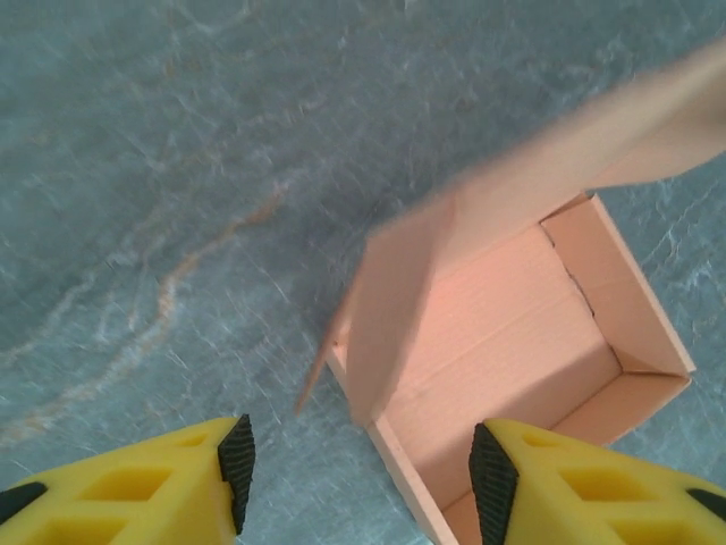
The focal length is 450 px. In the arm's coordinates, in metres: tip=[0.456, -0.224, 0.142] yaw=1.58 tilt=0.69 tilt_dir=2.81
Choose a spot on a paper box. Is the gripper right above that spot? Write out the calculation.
Paper box: pixel (500, 301)
Where the gripper would land: (297, 394)
Error right in the image ~ 0.110 m
Error up in the image ~ 0.046 m
Image right, in the arm's axes = (cos(yaw), sin(yaw)) = (cos(1.58), sin(1.58)) = (-0.009, 1.000)
Image up, in the arm's axes = (-sin(yaw), cos(yaw)) = (-1.000, -0.009)
Move = error right * image right + error up * image up = 0.110 * (-0.009, 1.000) + 0.046 * (-1.000, -0.009) = (-0.047, 0.110) m
Target = tip + move = (0.456, -0.224) + (-0.047, 0.110) = (0.409, -0.114) m
Distance to move = sqrt((-0.047)**2 + 0.110**2) = 0.120 m
Lined up (within 0.02 m)? 0.120 >= 0.02, so no
